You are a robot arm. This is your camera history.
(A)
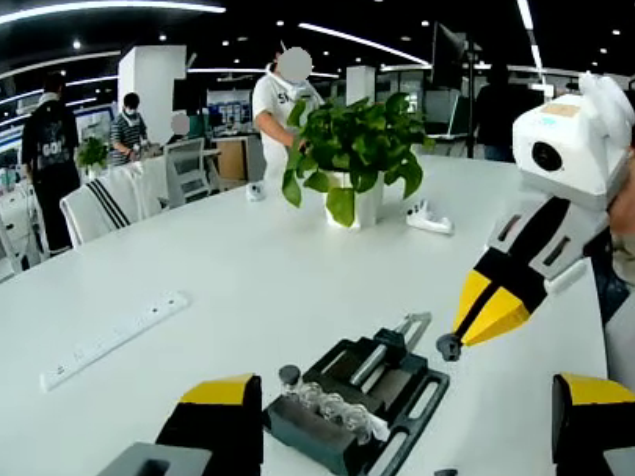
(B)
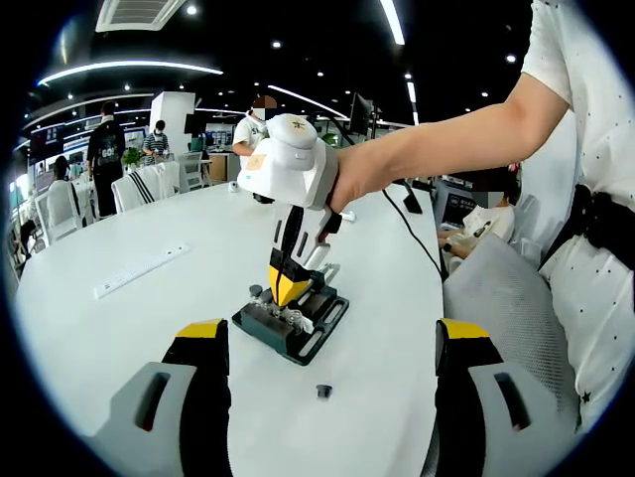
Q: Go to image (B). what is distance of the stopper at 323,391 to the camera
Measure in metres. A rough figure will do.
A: 0.18 m.
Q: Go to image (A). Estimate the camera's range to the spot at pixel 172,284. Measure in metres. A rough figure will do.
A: 0.56 m.
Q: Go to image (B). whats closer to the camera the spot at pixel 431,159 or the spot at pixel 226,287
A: The spot at pixel 431,159.
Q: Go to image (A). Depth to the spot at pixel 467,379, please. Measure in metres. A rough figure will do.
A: 0.29 m.
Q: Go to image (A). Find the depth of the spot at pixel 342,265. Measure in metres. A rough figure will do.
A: 0.56 m.
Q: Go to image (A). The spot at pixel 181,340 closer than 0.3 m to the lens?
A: No.
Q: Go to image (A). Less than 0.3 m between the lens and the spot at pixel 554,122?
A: Yes.
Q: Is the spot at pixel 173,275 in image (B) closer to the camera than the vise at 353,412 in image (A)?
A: No.
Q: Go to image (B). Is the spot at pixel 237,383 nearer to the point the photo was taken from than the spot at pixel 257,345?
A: Yes.
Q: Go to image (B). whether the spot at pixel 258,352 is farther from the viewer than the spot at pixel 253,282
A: No.
